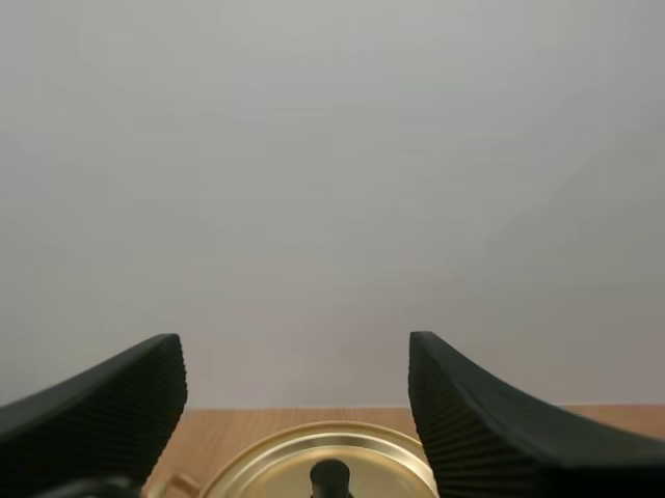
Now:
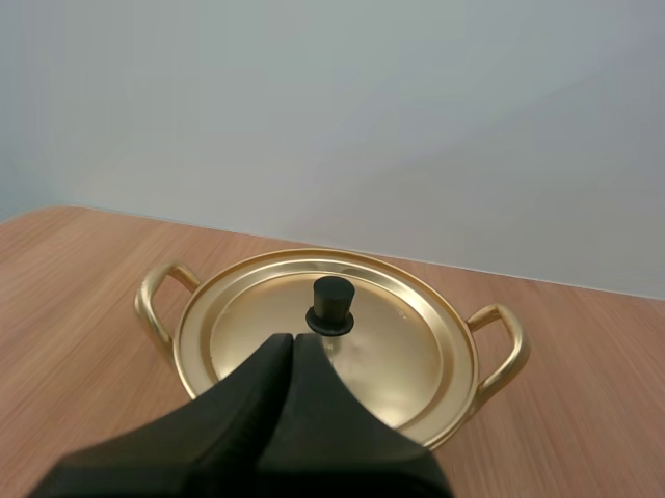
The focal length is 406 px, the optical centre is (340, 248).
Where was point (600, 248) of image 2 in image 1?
[602, 392]
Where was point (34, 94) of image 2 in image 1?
[57, 343]
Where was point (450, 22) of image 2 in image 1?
[403, 230]
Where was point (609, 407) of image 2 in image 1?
out of view
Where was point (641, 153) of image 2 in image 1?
[600, 300]
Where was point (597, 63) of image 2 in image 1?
[532, 239]
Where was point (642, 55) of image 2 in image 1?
[564, 227]
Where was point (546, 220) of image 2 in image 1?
[539, 375]
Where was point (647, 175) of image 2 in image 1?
[614, 318]
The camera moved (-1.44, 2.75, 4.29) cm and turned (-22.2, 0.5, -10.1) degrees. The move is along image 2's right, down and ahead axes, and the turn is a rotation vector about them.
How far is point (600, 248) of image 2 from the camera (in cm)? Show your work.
Match in image 1: (602, 392)
Lens distortion: small
With the camera's turn undone = (602, 392) rotated by (22.2, -0.5, 10.1) degrees = (564, 269)
Shift in x = 564 - 600 = -36 px
Pixels from centre = 564 - 340 = 224 px
Depth = (focal length * move right - pixels from centre * move ahead) / shift = (406 * (-1.44) - 224 * 4.29) / (-36) = (-584.64 - 960.96) / (-36) = -1545.6 / (-36) = 42.9 cm
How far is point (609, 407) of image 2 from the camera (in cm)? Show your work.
Match in image 1: out of view, so can't triangulate
Depth by eye ~ 29.8 cm
